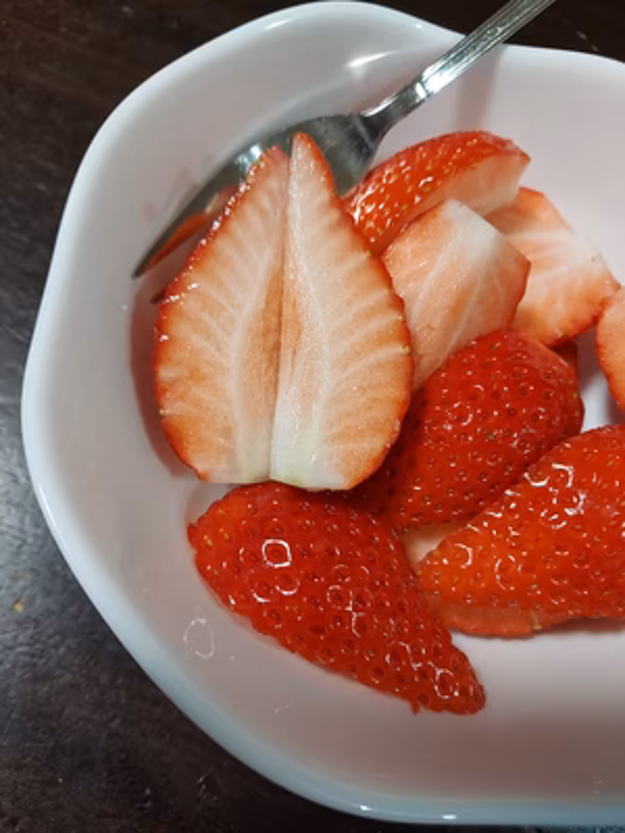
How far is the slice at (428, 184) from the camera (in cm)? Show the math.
Edges: (352, 219), (526, 154)
Real span ≈ 4.0 cm
Apparent span = √((526 − 352)² + (219 − 154)²) = 186 px
Focal length ≈ 600 px
Depth = focal length × real span ÷ apparent span = 600 × 4.0 ÷ 186 = 12.9 cm
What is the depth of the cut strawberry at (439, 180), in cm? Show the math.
Edges: (352, 219), (526, 154)
Real span ≈ 4.0 cm
Apparent span = √((526 − 352)² + (219 − 154)²) = 186 px
Depth = focal length × real span ÷ apparent span = 600 × 4.0 ÷ 186 = 12.9 cm
